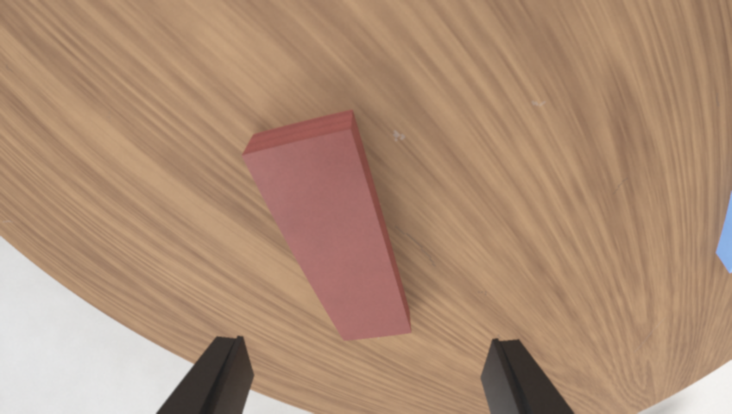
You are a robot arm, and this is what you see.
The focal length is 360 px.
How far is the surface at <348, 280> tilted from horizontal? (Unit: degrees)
0
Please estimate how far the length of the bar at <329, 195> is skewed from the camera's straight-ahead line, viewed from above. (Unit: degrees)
14
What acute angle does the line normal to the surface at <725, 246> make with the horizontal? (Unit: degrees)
0
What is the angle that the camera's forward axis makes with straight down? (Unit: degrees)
40
